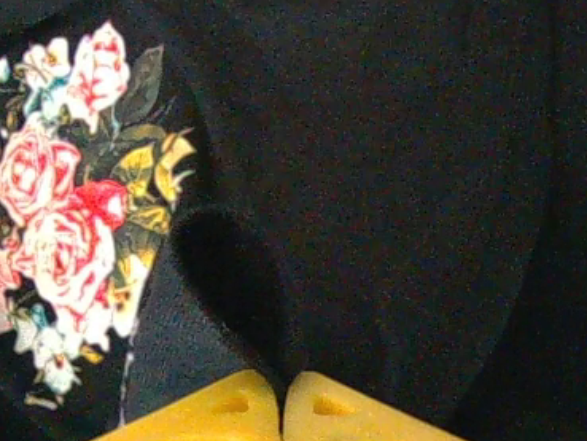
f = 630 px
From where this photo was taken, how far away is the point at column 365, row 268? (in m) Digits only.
0.253
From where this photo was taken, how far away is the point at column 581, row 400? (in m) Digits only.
0.213
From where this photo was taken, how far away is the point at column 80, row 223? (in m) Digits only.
0.349
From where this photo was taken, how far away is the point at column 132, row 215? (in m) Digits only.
0.327
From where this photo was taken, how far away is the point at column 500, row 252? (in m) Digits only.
0.227
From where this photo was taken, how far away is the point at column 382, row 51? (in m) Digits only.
0.256
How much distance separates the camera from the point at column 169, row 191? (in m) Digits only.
0.314
